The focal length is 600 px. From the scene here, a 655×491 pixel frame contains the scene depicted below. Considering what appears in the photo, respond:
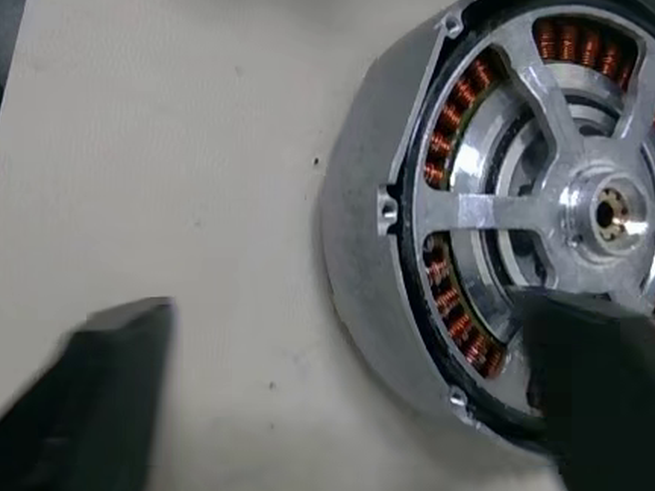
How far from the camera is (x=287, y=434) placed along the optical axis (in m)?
0.124

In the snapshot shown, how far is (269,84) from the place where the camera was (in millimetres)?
123

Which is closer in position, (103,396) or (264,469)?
(103,396)

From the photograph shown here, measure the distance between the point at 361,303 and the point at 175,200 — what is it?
1.62 inches

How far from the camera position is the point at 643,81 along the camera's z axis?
0.404ft

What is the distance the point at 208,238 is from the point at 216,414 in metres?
0.035

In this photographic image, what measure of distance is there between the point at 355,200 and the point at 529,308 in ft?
0.115

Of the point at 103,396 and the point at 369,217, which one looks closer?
the point at 103,396

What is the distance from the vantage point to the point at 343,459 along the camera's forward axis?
0.130 meters

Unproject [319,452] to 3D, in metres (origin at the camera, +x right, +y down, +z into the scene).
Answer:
(-0.002, 0.044, 0.127)

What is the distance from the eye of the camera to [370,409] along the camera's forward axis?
133 millimetres

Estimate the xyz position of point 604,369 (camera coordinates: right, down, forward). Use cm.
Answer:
(3.6, 1.6, 8.0)

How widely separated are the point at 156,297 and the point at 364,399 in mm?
51

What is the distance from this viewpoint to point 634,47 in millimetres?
128

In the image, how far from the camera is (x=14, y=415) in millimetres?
63

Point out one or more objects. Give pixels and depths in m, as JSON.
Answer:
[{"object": "spoked rotor", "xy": [592, 211], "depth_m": 0.111}]

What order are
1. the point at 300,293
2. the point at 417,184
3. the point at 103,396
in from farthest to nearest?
the point at 300,293 > the point at 417,184 > the point at 103,396

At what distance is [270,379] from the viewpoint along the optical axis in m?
0.122
